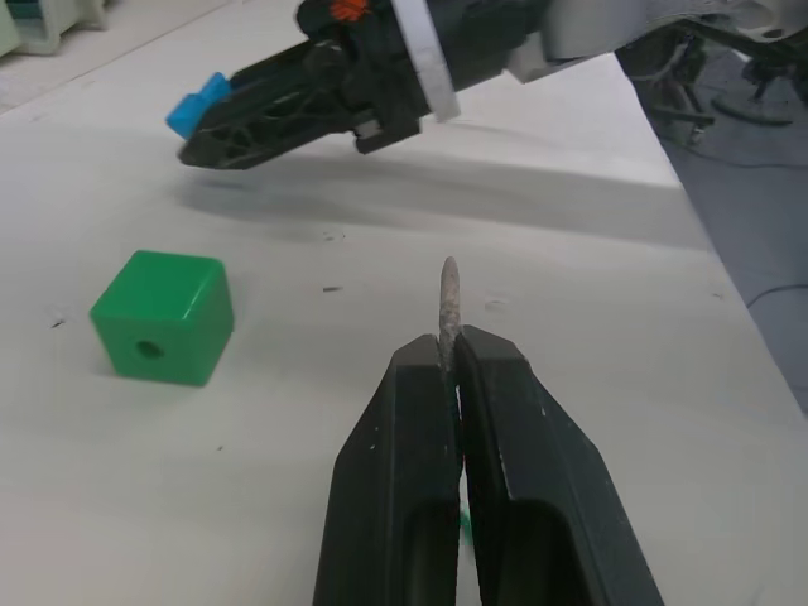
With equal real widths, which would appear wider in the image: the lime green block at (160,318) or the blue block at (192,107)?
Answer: the lime green block
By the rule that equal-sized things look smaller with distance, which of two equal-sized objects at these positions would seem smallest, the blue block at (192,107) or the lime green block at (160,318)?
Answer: the blue block
